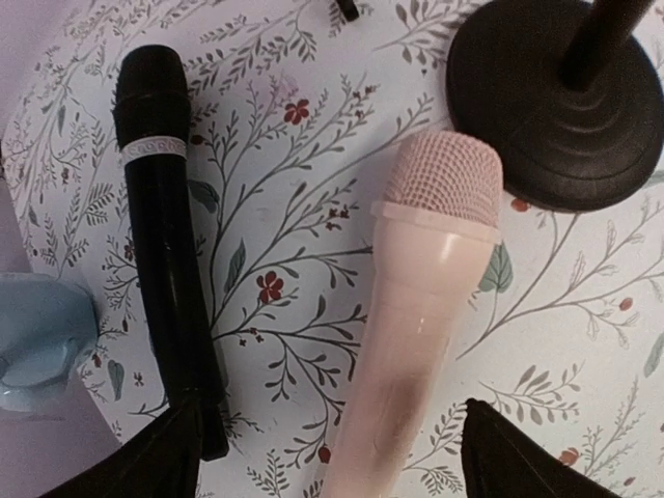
How far away from the fingertips is the black microphone at column 153, row 108? Say it as you would aloud.
sixteen centimetres
